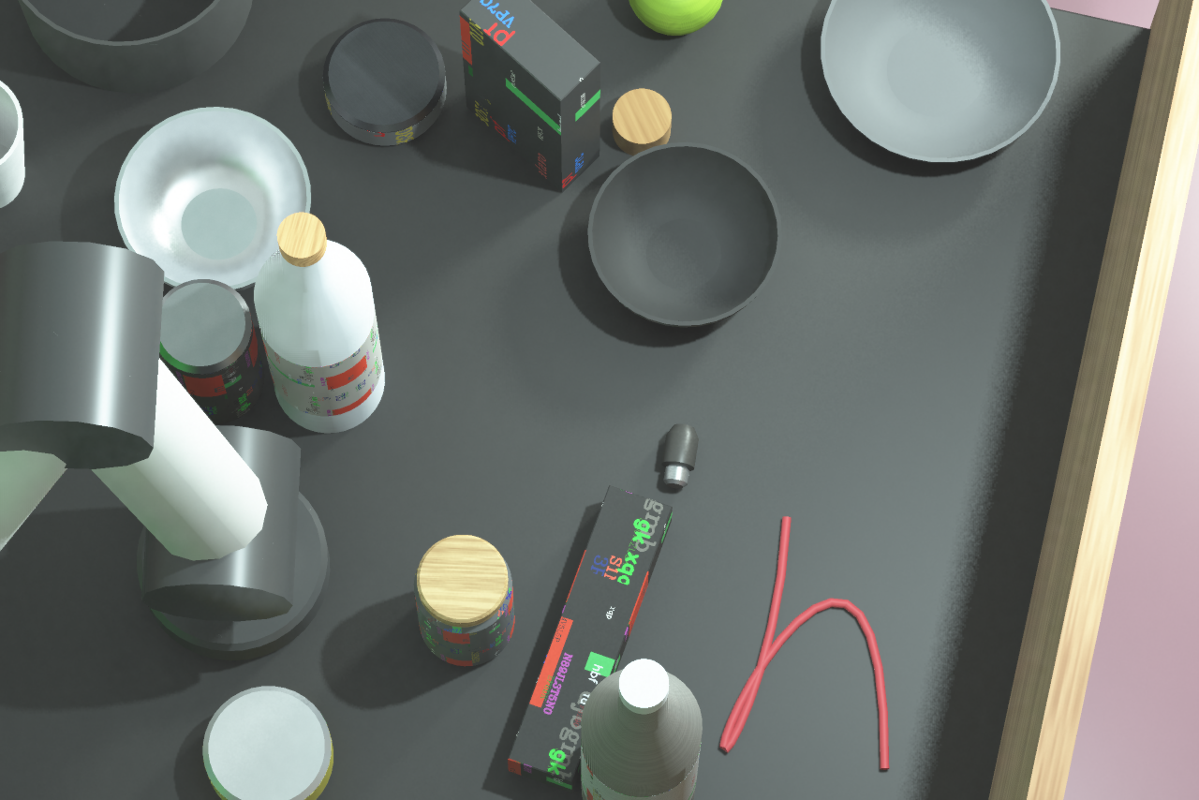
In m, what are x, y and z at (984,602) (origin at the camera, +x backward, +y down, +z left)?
(-2.860, 0.137, -0.260)

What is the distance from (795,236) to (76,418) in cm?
73.2

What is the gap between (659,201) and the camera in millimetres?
2934

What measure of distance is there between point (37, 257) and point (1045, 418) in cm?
81.2

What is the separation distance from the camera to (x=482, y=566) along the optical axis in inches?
108.09

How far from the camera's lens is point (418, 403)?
2.90 meters

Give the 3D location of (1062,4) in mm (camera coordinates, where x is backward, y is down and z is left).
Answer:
(-3637, -340, -398)

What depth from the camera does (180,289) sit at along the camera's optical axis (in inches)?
110.03

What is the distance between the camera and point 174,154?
2.93 meters

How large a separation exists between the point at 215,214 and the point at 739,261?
364 mm

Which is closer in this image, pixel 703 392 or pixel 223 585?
pixel 223 585

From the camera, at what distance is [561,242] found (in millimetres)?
2934

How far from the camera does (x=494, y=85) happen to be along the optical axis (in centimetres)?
286.8

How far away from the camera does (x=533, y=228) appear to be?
115.64 inches

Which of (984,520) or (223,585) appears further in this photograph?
(984,520)

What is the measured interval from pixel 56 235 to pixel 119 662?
309mm

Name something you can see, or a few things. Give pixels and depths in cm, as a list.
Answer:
- box (589,634): 281.3 cm
- bottle (640,736): 259.4 cm

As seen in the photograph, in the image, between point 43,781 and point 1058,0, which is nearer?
point 43,781
